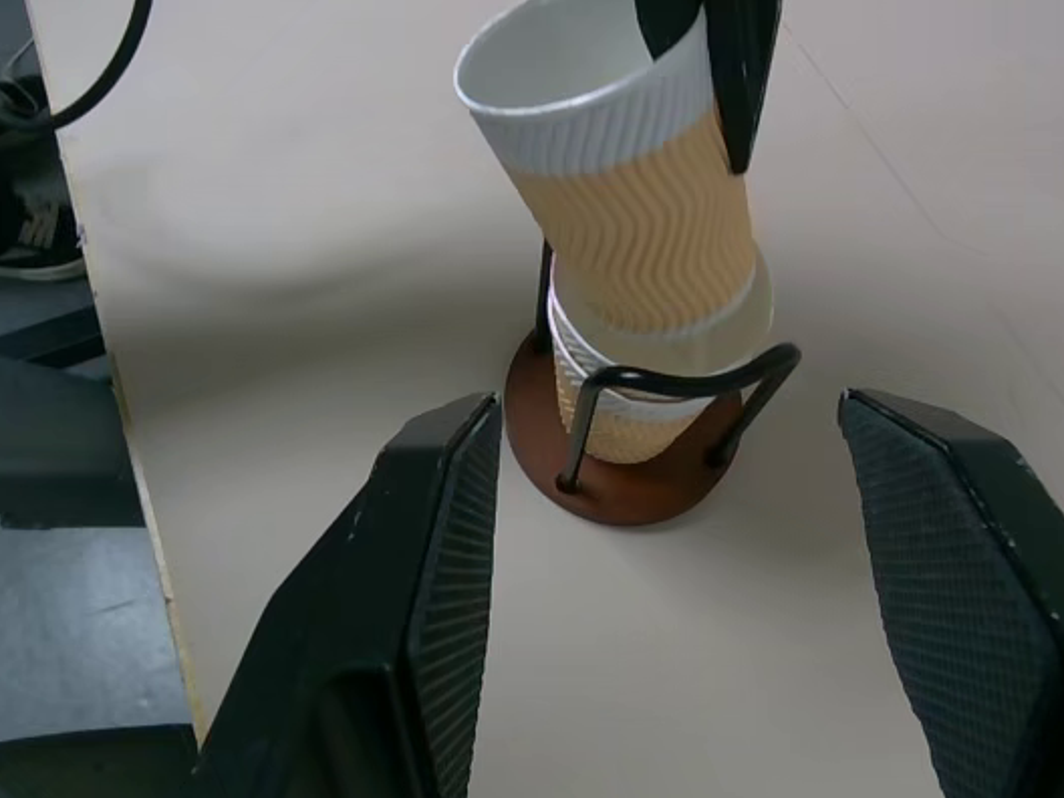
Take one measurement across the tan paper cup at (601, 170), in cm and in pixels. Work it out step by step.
Actual span ≈ 5.1 cm
Edges: (533, 212), (714, 102)
Span in the image = √((714 - 533)² + (212 - 102)²) = 212 px
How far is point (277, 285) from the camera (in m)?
0.370
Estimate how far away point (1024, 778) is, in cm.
6.3
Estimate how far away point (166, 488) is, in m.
0.334
